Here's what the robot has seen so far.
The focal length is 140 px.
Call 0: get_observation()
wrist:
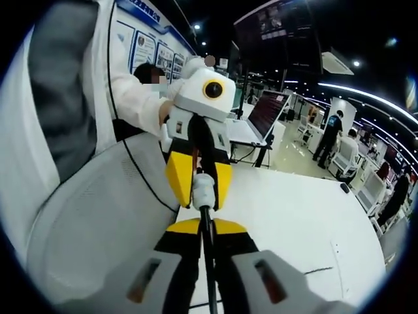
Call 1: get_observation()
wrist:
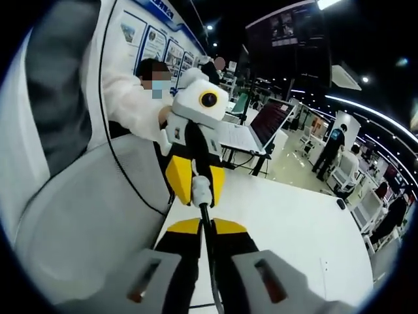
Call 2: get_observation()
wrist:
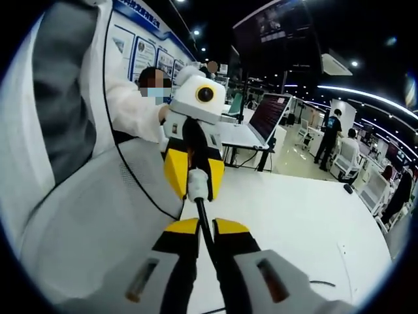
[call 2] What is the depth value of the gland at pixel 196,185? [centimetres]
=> 12.1
